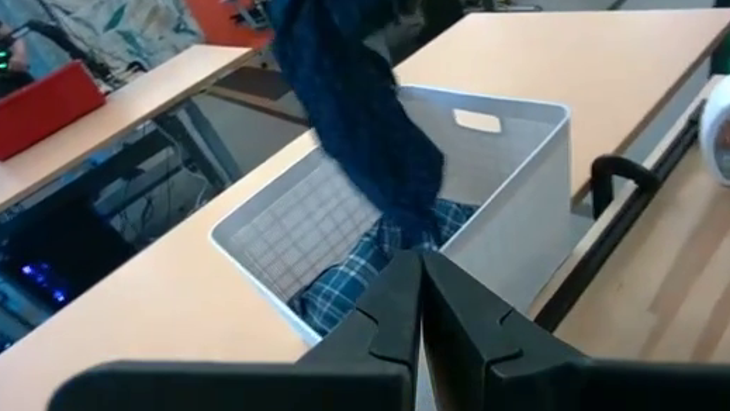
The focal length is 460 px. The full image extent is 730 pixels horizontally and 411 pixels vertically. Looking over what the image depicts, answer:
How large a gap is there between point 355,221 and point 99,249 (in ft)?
7.665

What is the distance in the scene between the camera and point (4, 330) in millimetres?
2184

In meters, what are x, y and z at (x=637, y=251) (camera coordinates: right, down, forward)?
(0.350, 0.059, 0.570)

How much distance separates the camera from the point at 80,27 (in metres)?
4.431

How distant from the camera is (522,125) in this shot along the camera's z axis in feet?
1.811

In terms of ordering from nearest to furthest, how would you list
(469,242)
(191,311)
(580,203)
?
(469,242) → (580,203) → (191,311)

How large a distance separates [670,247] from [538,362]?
617 millimetres

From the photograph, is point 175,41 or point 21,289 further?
point 175,41

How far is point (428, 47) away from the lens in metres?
1.356

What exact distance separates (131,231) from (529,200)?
10.106 feet

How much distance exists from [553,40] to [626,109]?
14.95 inches

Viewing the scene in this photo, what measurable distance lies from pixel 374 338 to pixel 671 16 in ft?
3.943

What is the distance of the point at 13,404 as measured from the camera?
836mm

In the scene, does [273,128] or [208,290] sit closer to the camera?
[208,290]

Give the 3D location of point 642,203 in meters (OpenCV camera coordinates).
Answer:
(0.384, -0.003, 0.614)

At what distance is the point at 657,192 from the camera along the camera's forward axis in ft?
2.048

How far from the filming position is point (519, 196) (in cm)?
46.4

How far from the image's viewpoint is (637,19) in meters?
1.005

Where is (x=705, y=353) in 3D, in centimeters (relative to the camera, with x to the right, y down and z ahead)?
(34.8, 15.2, 45.2)

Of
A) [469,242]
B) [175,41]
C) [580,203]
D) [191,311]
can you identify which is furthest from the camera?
[175,41]

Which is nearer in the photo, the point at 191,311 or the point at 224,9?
the point at 191,311

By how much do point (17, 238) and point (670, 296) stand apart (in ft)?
8.954

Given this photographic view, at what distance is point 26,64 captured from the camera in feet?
9.452
